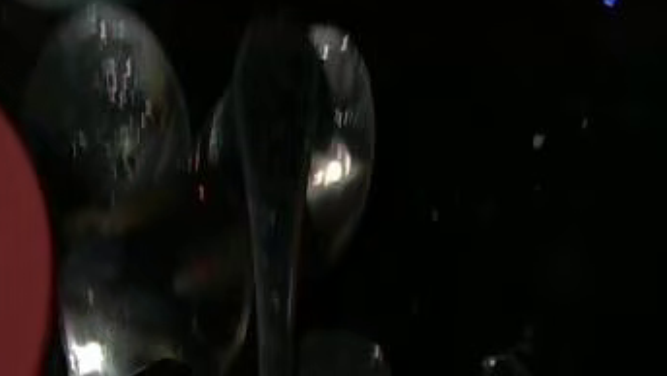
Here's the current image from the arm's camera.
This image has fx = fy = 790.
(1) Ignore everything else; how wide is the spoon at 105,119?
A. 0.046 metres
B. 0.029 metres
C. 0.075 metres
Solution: B
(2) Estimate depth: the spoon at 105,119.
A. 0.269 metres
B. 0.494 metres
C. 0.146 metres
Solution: C
